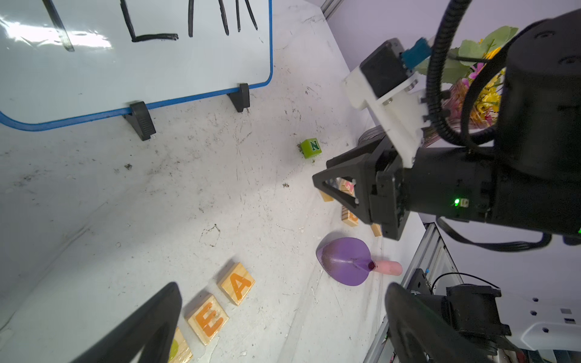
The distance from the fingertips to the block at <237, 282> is 0.15 m.
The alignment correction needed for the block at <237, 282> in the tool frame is 0.05 m left and 0.11 m down.
